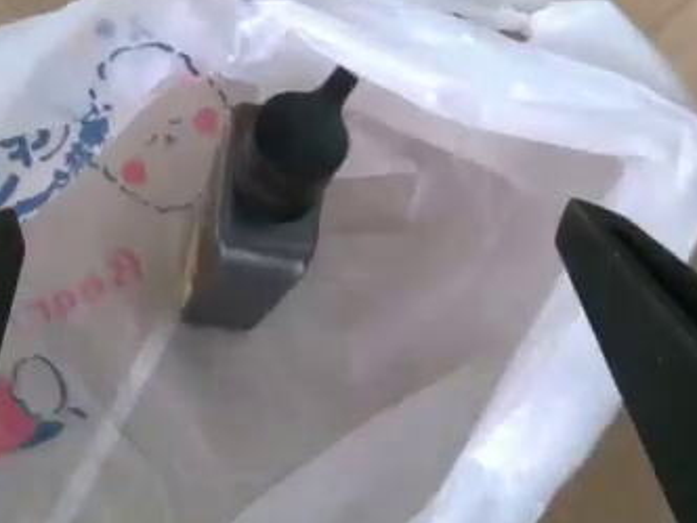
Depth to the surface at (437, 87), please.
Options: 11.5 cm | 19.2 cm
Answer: 19.2 cm
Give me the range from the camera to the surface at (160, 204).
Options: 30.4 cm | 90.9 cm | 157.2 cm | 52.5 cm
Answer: 30.4 cm
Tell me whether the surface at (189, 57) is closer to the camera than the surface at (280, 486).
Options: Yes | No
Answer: Yes
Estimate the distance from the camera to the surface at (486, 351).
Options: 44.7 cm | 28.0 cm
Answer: 28.0 cm
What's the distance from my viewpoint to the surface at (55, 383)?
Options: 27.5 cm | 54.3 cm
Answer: 27.5 cm
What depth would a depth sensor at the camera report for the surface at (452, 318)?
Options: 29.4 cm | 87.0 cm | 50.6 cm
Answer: 29.4 cm
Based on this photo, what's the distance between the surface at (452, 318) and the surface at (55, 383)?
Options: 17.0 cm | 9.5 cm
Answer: 17.0 cm
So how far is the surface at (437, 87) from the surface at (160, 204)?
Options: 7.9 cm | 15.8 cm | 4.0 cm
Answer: 15.8 cm
